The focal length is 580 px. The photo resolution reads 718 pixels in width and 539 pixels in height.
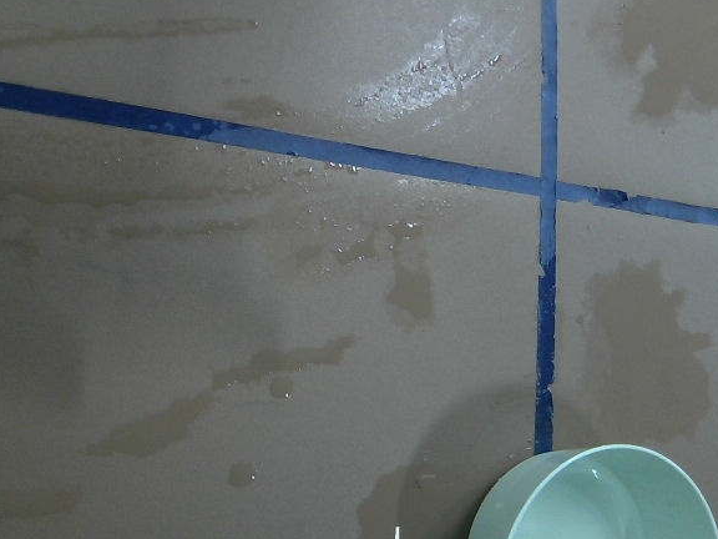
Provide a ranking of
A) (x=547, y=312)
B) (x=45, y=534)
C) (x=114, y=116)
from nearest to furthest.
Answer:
1. (x=45, y=534)
2. (x=114, y=116)
3. (x=547, y=312)

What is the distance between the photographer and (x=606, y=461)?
0.851ft

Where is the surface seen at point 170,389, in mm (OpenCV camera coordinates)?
(-74, 47, 231)

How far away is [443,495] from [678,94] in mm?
263

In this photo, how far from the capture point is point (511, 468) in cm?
27.5

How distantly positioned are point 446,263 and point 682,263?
0.15m

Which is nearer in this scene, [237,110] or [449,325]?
[237,110]

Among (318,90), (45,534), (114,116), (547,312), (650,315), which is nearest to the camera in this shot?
(45,534)

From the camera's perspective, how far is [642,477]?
0.27m

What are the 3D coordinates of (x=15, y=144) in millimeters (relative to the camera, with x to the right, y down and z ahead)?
(-130, -47, 222)

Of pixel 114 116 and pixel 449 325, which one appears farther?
pixel 449 325

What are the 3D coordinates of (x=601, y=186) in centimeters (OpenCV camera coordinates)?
(13.0, -4.5, 30.8)

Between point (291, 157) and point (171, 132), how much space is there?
0.05 metres

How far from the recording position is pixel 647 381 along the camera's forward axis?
1.000 ft

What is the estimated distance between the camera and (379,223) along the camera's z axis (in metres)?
0.27

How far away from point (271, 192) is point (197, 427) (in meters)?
0.10

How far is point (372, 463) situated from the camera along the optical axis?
254 mm

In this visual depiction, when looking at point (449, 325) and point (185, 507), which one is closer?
point (185, 507)

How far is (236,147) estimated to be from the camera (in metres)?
0.25

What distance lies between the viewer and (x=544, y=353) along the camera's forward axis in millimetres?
287

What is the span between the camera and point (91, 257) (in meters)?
0.23

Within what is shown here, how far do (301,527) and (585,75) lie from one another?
26.8cm

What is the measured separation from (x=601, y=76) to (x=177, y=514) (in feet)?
0.98
